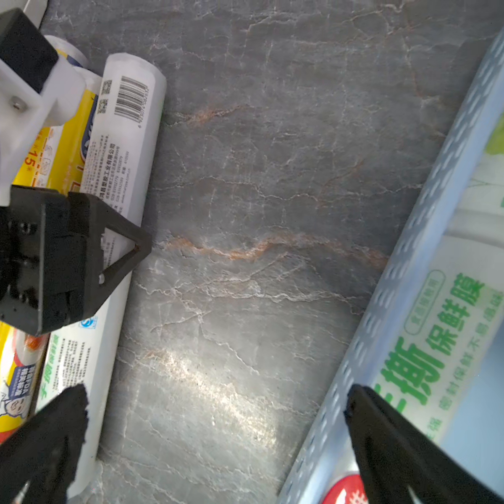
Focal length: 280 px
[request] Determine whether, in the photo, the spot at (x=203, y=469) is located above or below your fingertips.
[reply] In the photo, the spot at (x=203, y=469) is below the fingertips.
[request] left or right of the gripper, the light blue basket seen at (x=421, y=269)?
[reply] Hmm, right.
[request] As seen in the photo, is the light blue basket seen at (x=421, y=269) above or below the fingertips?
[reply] In the photo, the light blue basket seen at (x=421, y=269) is above the fingertips.
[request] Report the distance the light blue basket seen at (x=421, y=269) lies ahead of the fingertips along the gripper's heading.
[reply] 0.030 m forward.
